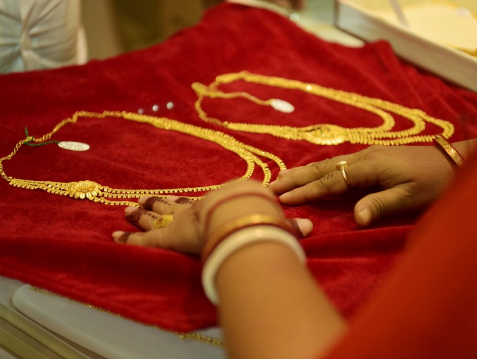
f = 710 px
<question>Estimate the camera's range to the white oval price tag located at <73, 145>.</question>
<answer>27.4 inches from the camera.</answer>
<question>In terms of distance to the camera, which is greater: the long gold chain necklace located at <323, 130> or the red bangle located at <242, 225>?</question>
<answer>The long gold chain necklace is further.</answer>
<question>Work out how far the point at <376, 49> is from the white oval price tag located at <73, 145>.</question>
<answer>Roughly 16.9 inches in a straight line.</answer>
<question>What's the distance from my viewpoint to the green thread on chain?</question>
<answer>That's 27.4 inches.</answer>
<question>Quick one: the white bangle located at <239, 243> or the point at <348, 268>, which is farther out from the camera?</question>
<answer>The point at <348, 268> is more distant.</answer>
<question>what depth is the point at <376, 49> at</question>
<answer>The depth is 36.2 inches.</answer>
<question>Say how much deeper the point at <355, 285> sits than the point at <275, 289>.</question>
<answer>The point at <355, 285> sits 3.3 inches further back.</answer>
